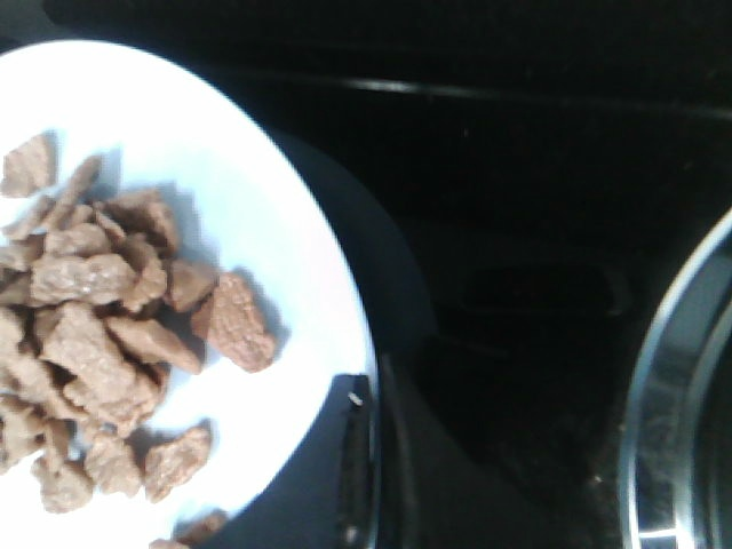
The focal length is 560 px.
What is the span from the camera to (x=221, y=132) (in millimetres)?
131

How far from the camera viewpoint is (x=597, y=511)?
0.130 meters

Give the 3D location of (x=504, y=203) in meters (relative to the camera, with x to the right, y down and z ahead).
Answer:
(0.037, -0.015, 0.145)

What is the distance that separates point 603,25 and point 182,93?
0.102 meters

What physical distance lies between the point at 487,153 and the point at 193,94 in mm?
74

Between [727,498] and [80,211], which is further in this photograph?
[80,211]

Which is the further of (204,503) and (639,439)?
(204,503)

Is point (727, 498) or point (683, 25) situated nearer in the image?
point (727, 498)

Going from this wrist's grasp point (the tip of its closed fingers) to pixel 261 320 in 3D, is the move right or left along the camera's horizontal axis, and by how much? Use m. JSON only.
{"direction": "left", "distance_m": 0.028}

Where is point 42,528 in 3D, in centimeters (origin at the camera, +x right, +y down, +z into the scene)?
(-8.9, 7.5, 15.8)

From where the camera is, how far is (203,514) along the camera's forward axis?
144 mm

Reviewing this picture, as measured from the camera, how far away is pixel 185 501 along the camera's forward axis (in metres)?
0.146

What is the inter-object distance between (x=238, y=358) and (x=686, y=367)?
101 mm

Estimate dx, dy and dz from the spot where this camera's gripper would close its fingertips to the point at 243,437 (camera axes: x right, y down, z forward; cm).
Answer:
(-3.3, 1.2, 2.4)

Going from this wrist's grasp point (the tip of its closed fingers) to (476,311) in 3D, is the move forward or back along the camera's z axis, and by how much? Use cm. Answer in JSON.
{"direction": "forward", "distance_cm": 2.7}

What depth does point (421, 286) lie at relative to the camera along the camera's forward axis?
14.9 cm

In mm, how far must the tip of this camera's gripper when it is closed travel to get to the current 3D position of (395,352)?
34

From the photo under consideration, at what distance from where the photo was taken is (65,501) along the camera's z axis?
15.1 centimetres

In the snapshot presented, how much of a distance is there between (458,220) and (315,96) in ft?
0.183

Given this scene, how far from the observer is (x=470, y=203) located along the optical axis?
147 mm

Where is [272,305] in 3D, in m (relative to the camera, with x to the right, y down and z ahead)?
(-0.022, 0.011, 0.137)

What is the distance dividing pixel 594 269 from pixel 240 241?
3.39 inches

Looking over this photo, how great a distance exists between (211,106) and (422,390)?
85 mm

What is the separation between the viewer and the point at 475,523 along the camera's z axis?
6.5 cm

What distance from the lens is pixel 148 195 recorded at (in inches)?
5.74
